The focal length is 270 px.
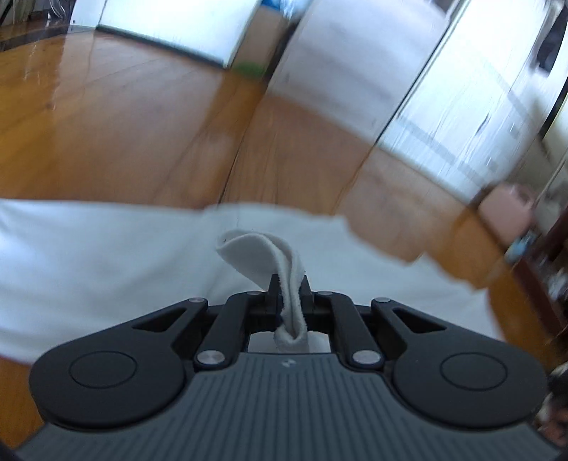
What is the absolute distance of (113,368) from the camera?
5.0cm

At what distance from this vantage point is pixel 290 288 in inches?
4.50

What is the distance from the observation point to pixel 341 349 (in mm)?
68

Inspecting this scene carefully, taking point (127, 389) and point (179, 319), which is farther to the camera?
point (179, 319)

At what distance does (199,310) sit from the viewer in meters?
0.086

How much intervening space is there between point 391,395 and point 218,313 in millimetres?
64

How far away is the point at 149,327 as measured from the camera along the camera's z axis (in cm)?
7.5

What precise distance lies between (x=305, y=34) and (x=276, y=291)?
90.0 centimetres

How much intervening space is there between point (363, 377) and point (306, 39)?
0.941 m

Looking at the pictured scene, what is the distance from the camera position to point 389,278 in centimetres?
28.0

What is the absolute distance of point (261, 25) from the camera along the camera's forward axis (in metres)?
0.713

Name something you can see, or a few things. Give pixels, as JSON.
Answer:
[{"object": "wooden floor", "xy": [124, 142]}, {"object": "white garment", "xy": [107, 255]}]

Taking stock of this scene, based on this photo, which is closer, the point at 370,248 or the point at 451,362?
the point at 451,362

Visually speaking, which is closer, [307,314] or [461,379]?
[461,379]

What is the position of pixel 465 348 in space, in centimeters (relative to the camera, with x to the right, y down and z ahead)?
(5.0, 3.3, 5.7)

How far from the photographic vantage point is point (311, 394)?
50 millimetres

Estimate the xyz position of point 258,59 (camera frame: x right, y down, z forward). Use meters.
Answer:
(-0.105, -0.608, 0.790)

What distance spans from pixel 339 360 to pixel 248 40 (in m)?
0.991
